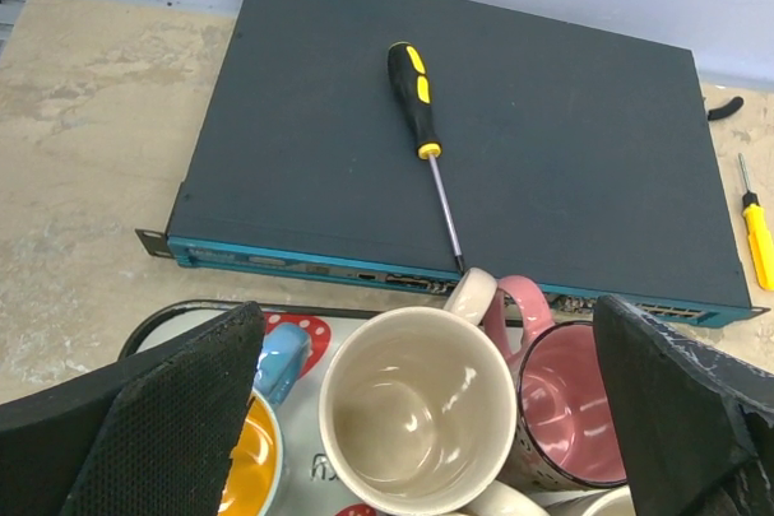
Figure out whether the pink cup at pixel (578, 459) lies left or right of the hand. Right.
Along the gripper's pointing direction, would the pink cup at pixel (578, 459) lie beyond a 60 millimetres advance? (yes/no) No.
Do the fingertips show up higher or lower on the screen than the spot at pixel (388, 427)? Higher.
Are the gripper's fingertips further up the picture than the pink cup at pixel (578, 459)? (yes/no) Yes.
